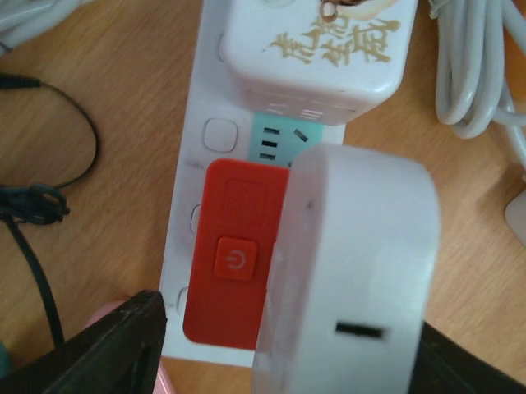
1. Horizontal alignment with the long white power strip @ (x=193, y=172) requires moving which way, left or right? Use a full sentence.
The long white power strip @ (x=193, y=172) is positioned to the gripper's left.
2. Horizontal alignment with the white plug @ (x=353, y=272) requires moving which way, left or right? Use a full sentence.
The white plug @ (x=353, y=272) is positioned to the gripper's right.
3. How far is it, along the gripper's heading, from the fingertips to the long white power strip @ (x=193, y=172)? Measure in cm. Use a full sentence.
The forward distance from the fingertips along the tool axis to the long white power strip @ (x=193, y=172) is 7.2 cm.
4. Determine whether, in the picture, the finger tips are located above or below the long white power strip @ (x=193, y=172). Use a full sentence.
In the picture, the finger tips are below the long white power strip @ (x=193, y=172).
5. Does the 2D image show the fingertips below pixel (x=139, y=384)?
No.
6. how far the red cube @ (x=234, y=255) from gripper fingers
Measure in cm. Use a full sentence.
The gap from the gripper tips to the red cube @ (x=234, y=255) is around 1.8 cm.
